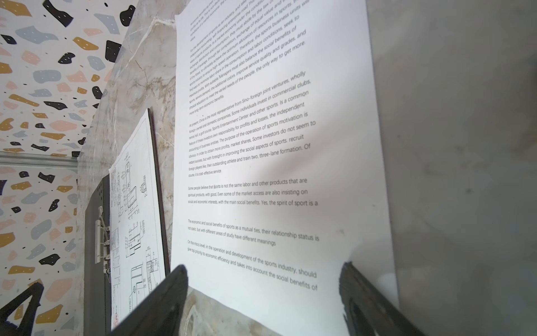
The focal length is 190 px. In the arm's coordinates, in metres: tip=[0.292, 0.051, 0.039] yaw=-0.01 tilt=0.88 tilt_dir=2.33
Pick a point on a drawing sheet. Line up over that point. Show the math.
Drawing sheet: pixel (136, 253)
Where the gripper would land: (292, 258)
Offset right in the picture: about -0.260 m
Offset up in the picture: about -0.046 m (measured parallel to the ground, though from here the point appears above the landing spot)
Picture right, in the arm's axes = (cos(yaw), sin(yaw)) = (cos(-0.01), sin(-0.01)) = (1.000, -0.010)
Picture up, in the arm's axes = (-sin(yaw), cos(yaw)) = (0.010, 1.000)
Move = offset right * picture right + offset up * picture up = -0.260 * (1.000, -0.010) + (-0.046) * (0.010, 1.000) = (-0.260, -0.043) m
New position = tip + move = (0.292, 0.051) + (-0.260, -0.043) = (0.032, 0.008) m
Distance to move = sqrt((-0.260)^2 + (-0.043)^2) = 0.264 m
Lined up before moving (within 0.02 m)? 0.264 >= 0.02, so no
